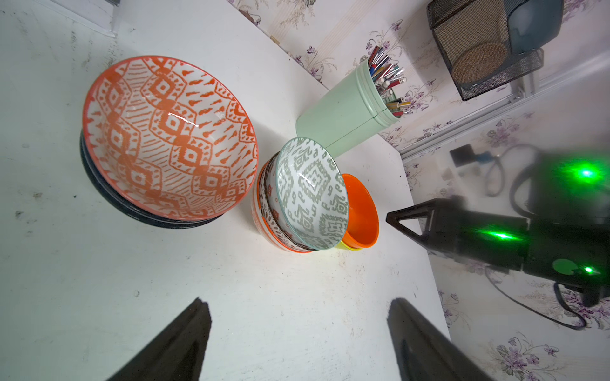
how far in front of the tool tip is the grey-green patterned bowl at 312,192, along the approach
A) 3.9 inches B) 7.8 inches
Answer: B
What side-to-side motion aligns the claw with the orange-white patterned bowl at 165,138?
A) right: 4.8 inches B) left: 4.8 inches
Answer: B
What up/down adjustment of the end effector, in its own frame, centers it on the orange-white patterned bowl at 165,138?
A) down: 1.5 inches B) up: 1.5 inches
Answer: B
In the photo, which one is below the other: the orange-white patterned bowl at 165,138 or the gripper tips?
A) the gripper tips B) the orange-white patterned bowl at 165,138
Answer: A
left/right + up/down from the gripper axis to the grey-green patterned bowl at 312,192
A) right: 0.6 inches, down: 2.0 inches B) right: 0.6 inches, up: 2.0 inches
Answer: A
